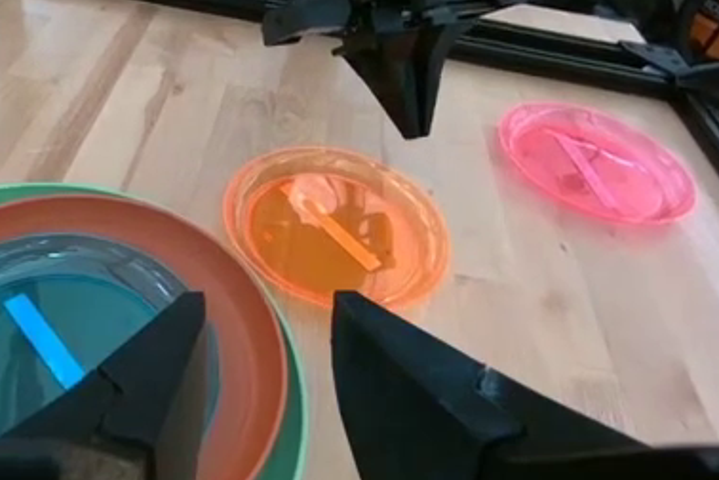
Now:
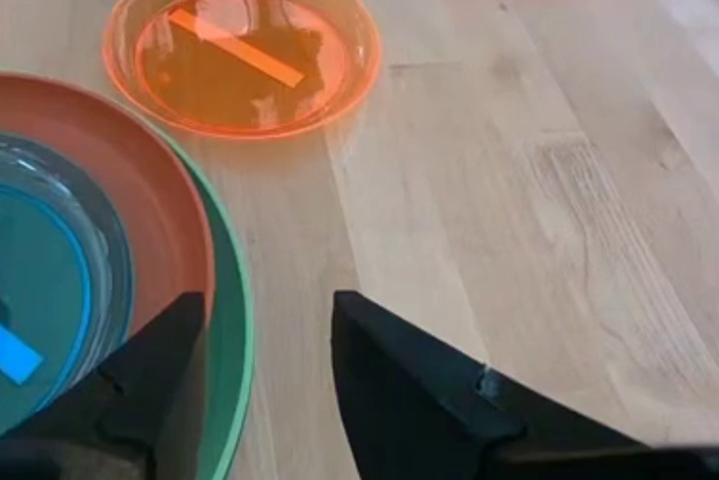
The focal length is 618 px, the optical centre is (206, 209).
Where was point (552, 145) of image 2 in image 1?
[585, 380]
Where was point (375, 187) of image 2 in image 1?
hidden
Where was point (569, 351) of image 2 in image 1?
out of view
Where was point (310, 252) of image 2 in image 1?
hidden
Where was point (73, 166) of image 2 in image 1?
[189, 293]
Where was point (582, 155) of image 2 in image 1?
[611, 396]
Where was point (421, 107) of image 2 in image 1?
[475, 316]
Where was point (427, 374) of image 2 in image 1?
on the gripper
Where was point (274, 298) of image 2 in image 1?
[319, 444]
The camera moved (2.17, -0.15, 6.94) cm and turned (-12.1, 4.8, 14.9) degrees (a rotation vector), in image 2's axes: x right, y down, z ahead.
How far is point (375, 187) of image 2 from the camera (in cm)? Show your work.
Match in image 1: hidden, so can't triangulate
Estimated depth ≈ 30.5 cm
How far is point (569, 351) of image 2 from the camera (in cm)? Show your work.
Match in image 1: out of view, so can't triangulate
Estimated depth ≈ 25.6 cm
